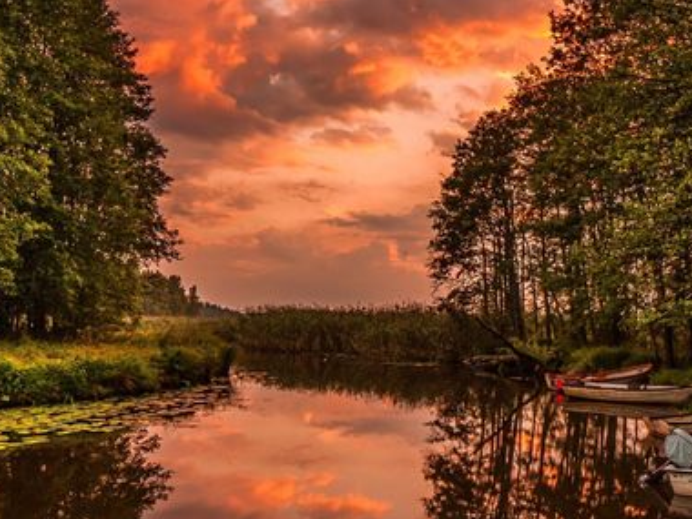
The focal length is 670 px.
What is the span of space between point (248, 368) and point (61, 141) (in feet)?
58.2

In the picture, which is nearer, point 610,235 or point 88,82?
point 610,235

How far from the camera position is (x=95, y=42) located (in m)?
35.0

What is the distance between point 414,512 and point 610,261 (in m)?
8.15

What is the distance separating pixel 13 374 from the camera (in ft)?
72.8

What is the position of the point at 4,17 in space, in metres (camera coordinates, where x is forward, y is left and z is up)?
(28.26, 11.04, 8.43)

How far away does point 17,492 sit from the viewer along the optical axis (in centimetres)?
1418

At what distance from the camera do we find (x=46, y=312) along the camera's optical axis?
33.2 meters

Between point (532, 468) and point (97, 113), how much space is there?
24.6m

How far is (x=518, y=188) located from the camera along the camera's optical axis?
3842 centimetres

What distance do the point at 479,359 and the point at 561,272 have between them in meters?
10.6

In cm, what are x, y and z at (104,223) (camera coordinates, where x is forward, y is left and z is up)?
(3220, 915, 145)

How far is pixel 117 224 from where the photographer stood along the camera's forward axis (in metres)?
32.6

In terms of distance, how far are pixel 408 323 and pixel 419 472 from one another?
29585mm

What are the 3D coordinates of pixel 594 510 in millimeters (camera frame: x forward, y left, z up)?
(11852, -4744, -4780)

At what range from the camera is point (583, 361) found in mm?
29975

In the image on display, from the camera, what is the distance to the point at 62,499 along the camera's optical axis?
540 inches

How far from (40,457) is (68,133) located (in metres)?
18.9

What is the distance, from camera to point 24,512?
12.9m
